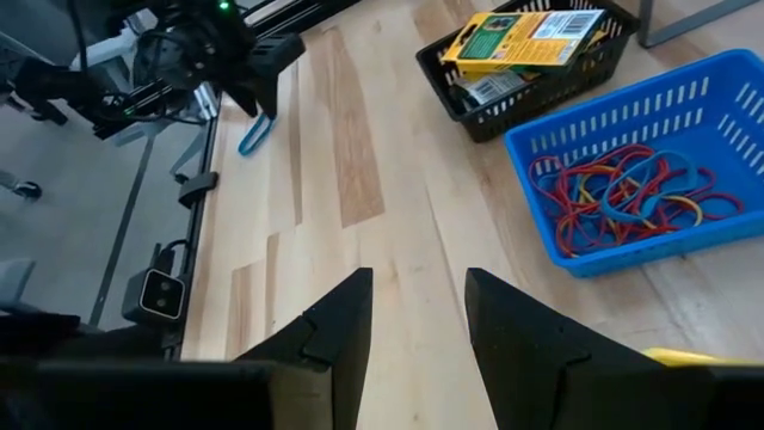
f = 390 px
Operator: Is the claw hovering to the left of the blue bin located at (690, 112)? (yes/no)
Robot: Yes
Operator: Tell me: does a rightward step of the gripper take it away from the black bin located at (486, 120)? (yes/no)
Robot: No
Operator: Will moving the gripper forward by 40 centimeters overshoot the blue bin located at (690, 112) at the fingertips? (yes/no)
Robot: Yes
